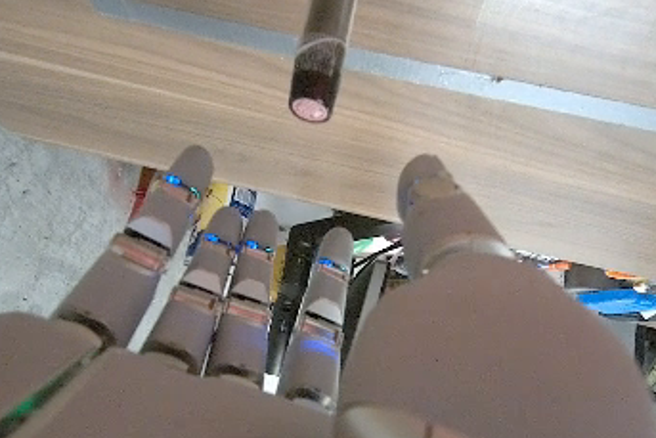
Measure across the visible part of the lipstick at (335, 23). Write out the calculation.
Real size ≈ 1.7 cm
Edge pixels: (306, 18), (351, 27)
Apparent size = √((351 - 306)² + (27 - 18)²) = 46 px
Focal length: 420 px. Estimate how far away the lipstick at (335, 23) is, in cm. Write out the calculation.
Distance = focal length · real size / apparent size = 420 · 1.7 / 46 = 15.5 cm
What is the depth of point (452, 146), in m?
0.315
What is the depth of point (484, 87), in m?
0.248
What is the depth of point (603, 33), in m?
0.197
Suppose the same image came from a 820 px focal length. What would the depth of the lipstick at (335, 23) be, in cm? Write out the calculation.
Distance = focal length · real size / apparent size = 820 · 1.7 / 46 = 30.3 cm
